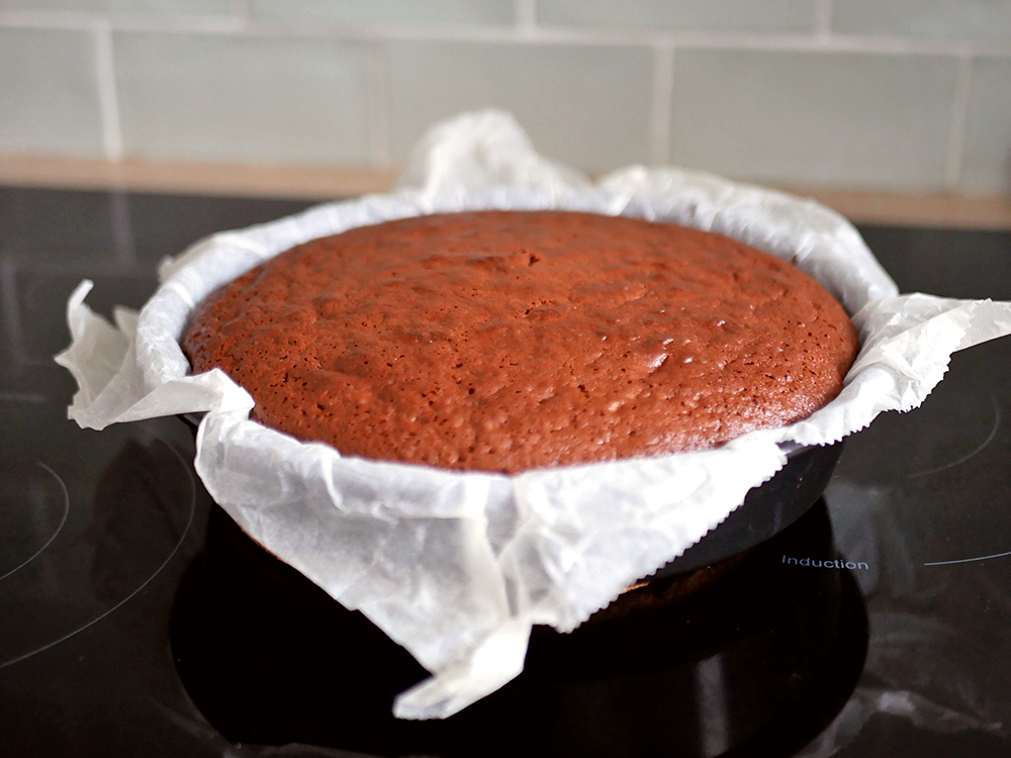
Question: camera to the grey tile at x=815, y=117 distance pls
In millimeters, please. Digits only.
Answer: 939

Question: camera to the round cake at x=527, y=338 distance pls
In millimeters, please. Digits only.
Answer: 623

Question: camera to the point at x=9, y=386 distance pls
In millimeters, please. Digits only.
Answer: 720

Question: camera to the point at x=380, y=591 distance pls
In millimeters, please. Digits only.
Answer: 558

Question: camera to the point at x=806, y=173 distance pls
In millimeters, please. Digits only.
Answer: 955

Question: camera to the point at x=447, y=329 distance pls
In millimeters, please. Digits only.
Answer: 628

